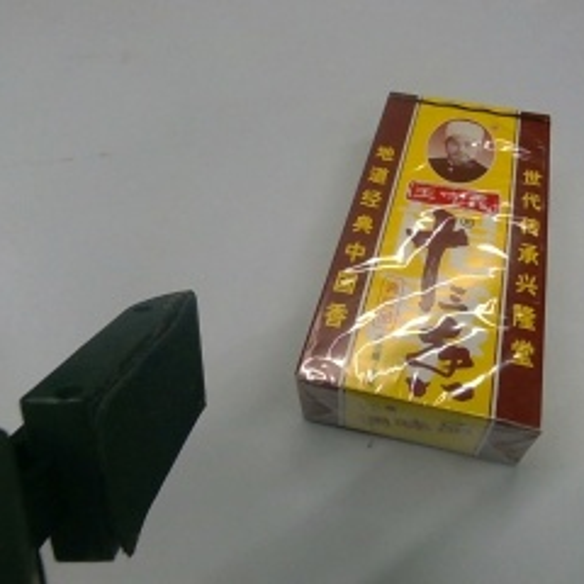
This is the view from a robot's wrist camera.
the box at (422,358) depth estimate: 130 mm.
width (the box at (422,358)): 58 mm.
